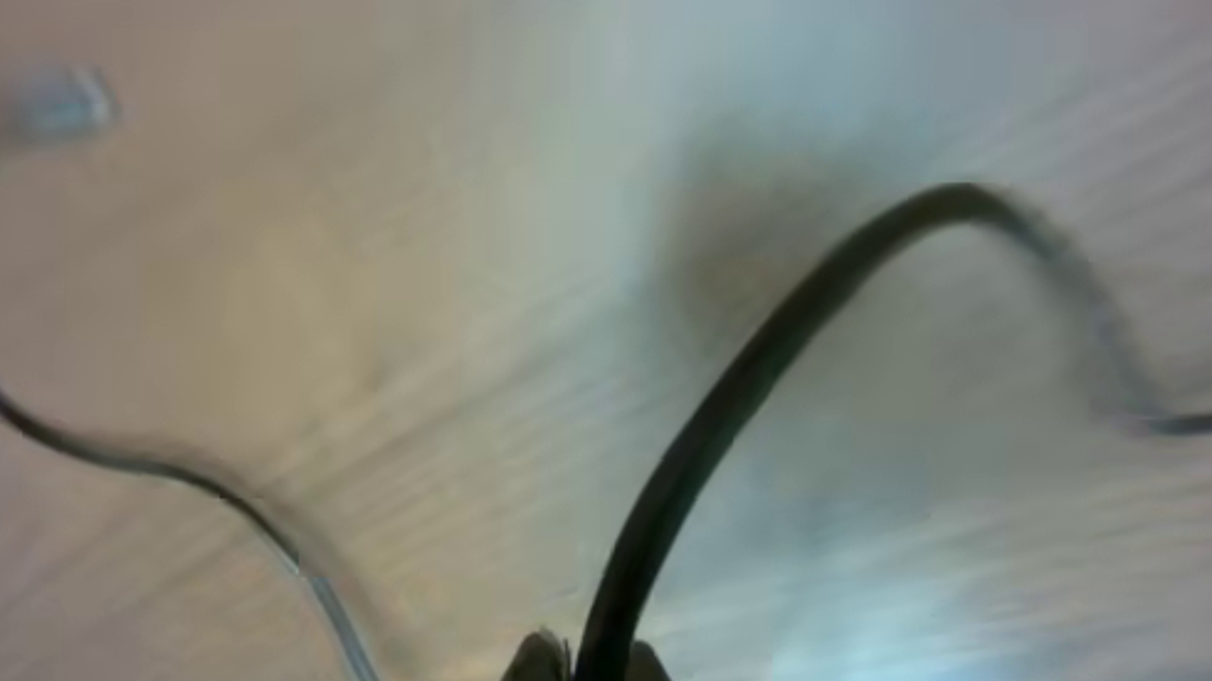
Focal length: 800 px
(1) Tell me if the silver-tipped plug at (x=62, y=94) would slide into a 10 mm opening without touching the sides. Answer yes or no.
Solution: no
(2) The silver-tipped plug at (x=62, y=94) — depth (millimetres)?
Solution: Looks like 294 mm.
